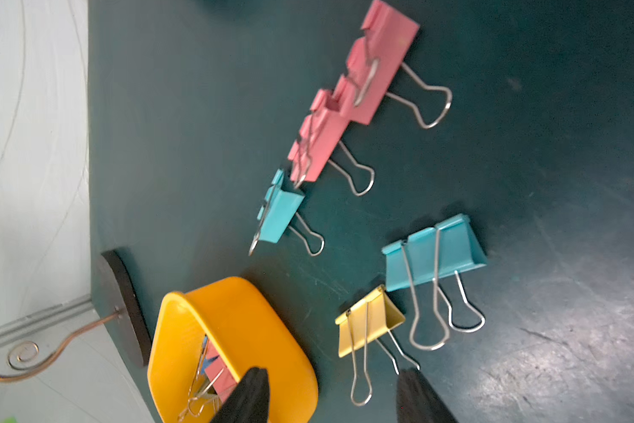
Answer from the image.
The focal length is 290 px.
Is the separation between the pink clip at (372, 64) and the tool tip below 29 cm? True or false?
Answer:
True.
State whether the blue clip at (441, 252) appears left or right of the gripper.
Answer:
Right.
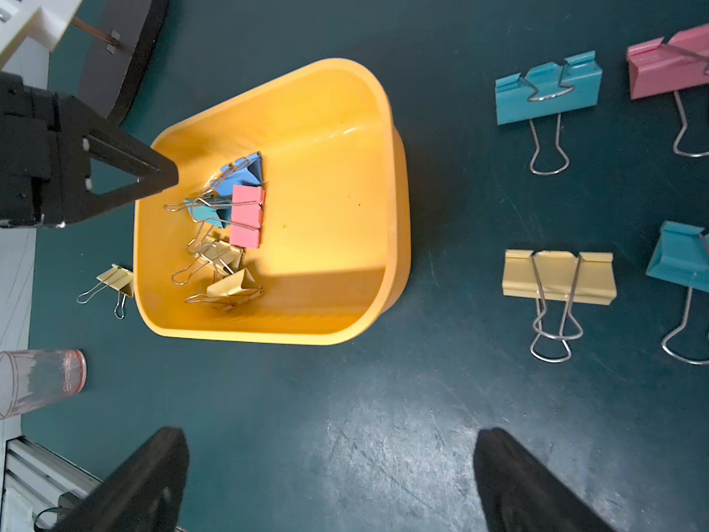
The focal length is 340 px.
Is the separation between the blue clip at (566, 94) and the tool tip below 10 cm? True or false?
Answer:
False.
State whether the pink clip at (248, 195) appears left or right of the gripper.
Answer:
Left.
